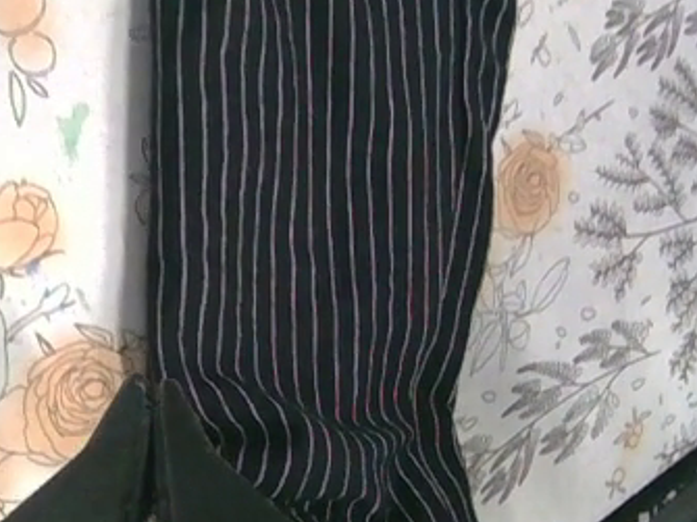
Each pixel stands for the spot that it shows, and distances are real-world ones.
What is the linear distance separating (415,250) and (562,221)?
0.063 m

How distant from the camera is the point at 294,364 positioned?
0.678ft

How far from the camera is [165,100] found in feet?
0.607

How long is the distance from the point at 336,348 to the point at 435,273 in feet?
0.126

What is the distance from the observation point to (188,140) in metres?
0.185

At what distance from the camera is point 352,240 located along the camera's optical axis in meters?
0.215

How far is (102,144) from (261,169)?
0.035 metres

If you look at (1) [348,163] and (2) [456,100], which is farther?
(2) [456,100]

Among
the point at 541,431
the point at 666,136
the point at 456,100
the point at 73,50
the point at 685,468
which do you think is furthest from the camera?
the point at 685,468

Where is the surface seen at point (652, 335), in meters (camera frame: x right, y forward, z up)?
(0.097, 0.317, -0.025)

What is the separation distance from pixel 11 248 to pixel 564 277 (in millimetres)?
173

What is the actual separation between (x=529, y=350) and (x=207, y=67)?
5.41 inches

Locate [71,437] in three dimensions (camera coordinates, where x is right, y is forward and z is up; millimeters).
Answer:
(-59, 183, -38)

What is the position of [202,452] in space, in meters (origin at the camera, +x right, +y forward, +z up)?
(-0.018, 0.107, -0.023)

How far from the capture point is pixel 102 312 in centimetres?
18.6

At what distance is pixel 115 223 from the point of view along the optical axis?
7.33 inches

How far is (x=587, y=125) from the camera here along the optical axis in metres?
0.286

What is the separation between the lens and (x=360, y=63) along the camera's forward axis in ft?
0.733

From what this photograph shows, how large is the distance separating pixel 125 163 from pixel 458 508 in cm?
13.4

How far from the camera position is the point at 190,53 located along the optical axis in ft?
0.623

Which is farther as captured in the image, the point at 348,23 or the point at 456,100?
the point at 456,100

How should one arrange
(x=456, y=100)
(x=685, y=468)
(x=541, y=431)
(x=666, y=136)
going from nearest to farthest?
(x=456, y=100) → (x=541, y=431) → (x=666, y=136) → (x=685, y=468)
